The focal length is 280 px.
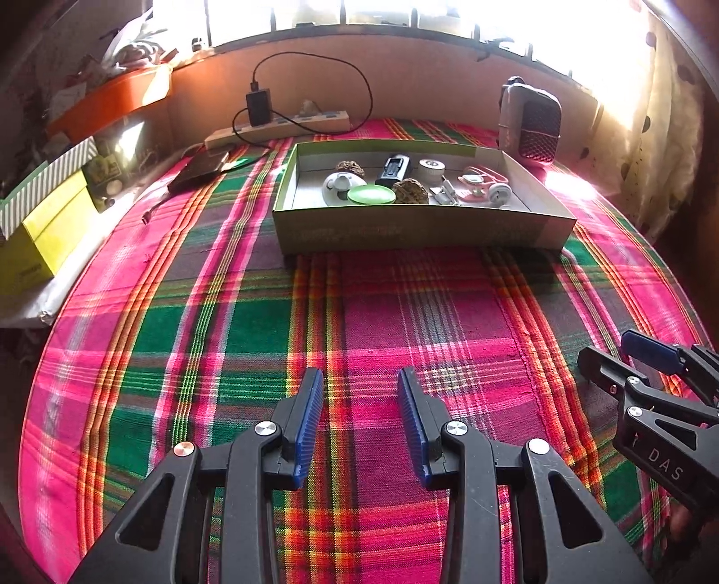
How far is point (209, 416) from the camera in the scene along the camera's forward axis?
0.115m

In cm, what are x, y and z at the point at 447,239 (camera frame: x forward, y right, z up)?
(18.7, 6.3, 4.7)

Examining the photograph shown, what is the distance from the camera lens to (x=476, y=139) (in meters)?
0.420

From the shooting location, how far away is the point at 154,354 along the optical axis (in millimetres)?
135

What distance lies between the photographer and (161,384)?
123mm

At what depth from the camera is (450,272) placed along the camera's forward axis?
177mm

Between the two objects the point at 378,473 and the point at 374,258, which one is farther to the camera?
the point at 374,258

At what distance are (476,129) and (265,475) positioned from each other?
66.1 cm

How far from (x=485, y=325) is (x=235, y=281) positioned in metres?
0.160

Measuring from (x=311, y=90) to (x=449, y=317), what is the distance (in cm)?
53.8

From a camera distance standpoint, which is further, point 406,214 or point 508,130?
point 508,130

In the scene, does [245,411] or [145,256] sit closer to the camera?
[245,411]

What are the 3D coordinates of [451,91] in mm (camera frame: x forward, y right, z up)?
(436, 197, 454)

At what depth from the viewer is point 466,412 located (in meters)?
0.117

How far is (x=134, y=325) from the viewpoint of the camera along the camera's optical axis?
149 mm

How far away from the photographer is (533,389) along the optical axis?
4.80 inches

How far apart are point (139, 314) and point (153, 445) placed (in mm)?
101

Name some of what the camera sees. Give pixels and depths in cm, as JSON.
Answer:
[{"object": "green disc", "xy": [371, 194], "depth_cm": 17.9}, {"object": "dark phone-like slab", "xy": [200, 171], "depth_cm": 28.4}, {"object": "power strip", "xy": [279, 128], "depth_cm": 38.1}, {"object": "white round tin", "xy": [432, 167], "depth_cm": 24.5}, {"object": "shallow cardboard box", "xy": [418, 232], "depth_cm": 18.0}, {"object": "white rounded gadget", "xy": [340, 184], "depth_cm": 20.8}]
